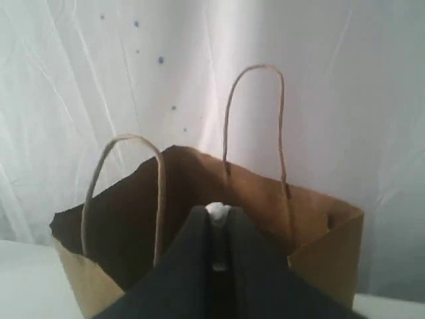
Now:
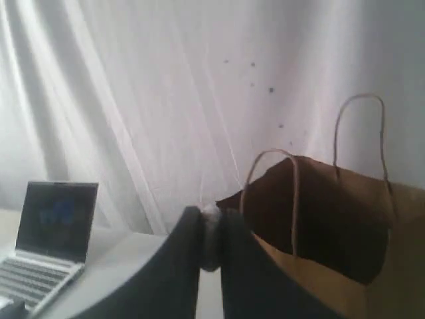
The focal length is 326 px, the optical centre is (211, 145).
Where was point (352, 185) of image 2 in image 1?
[245, 186]
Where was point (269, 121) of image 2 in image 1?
[159, 102]
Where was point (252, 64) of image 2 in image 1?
[136, 24]
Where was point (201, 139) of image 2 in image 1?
[75, 119]
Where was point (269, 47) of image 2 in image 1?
[159, 5]
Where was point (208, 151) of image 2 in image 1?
[84, 135]
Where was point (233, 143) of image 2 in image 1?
[115, 127]
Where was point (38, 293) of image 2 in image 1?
out of view
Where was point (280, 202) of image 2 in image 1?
[154, 206]
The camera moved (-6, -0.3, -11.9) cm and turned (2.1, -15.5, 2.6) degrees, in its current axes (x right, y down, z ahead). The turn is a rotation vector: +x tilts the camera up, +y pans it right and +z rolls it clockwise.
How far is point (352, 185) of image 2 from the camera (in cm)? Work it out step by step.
Match in image 1: (245, 186)
Lens distortion: small
Corrected for the turn = (245, 186) rotated by (-2.1, 15.5, -2.6) degrees = (342, 198)
Shift in y = 198 - 185 = 13 px
Pixels from centre = 198 - 145 = 53 px
Depth = (focal length * move down - pixels from centre * move ahead) / shift = (326 * (-0.3) - 53 * (-11.9)) / 13 = (-97.8 - (-630.7)) / 13 = 532.9 / 13 = 41.0 cm
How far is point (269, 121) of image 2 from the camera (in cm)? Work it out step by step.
Match in image 1: (159, 102)
Lens distortion: small
Corrected for the turn = (159, 102) rotated by (-2.1, 15.5, -2.6) degrees = (246, 115)
Shift in x = 246 - 269 = -23 px
Pixels from centre = 246 - 211 = 35 px
Depth = (focal length * move right - pixels from centre * move ahead) / shift = (326 * (-6) - 35 * (-11.9)) / (-23) = (-1956 - (-416.5)) / (-23) = -1539.5 / (-23) = 66.9 cm
